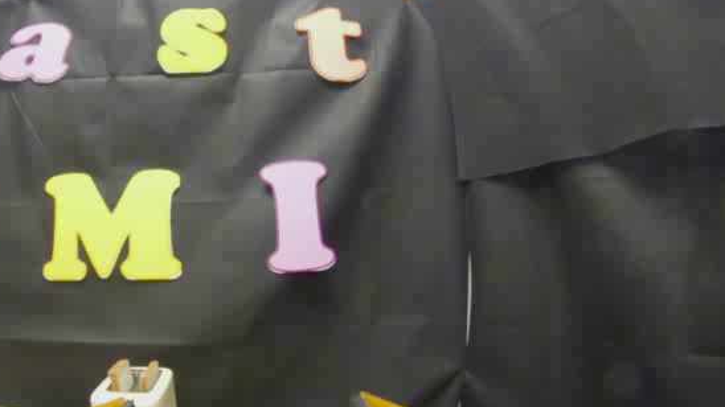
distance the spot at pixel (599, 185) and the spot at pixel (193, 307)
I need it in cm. 96.6 cm
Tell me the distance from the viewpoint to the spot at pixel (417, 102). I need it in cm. 121.8 cm
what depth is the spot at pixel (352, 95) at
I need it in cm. 116.9 cm
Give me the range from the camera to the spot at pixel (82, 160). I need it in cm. 88.6 cm
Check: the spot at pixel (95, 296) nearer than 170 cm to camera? yes
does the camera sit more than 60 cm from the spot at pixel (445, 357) yes
